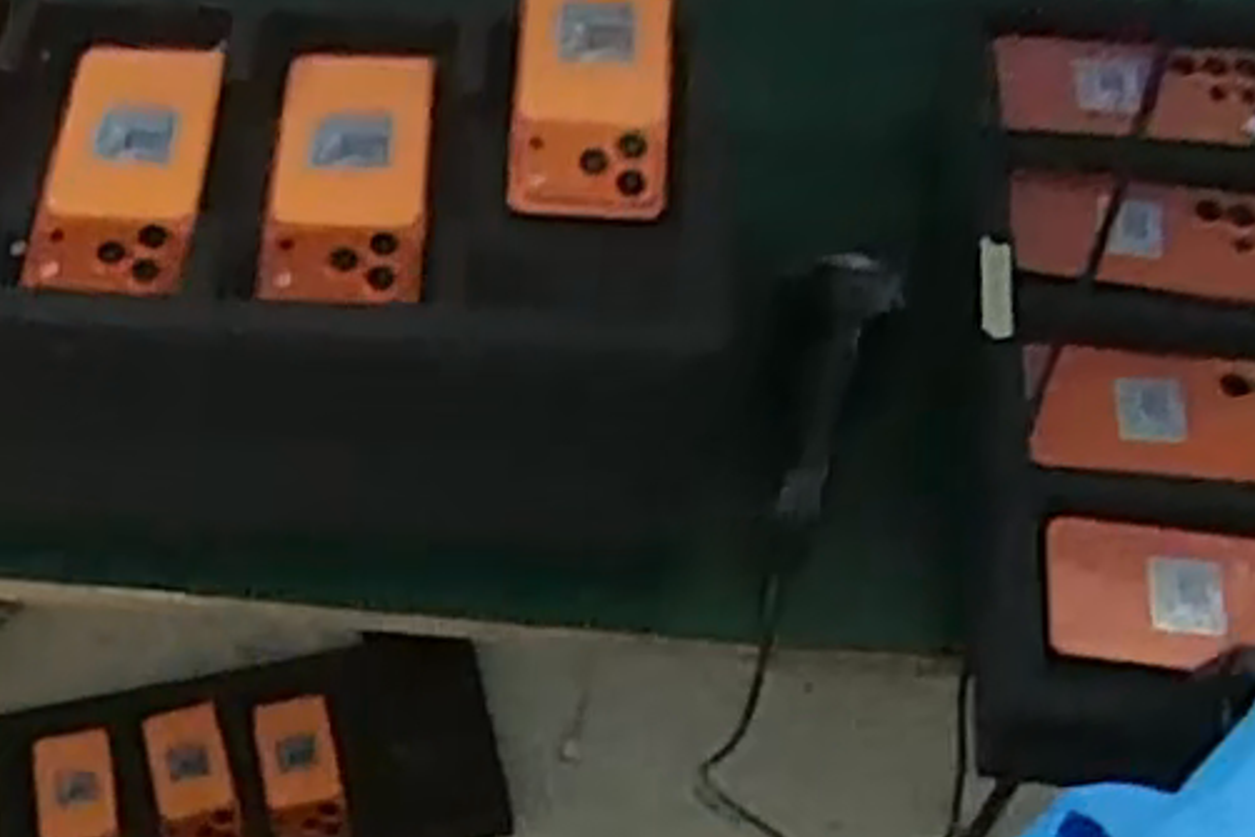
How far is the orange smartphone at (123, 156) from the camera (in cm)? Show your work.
Opposite edges: (149, 48), (98, 295)
Actual size across the view ≈ 12.4 cm
Size in pixels = √((149 - 98)² + (295 - 48)²) = 252 px
Focal length ≈ 1570 px
Distance from the camera = focal length · actual size / size in pixels = 1570 · 12.4 / 252 = 77.3 cm
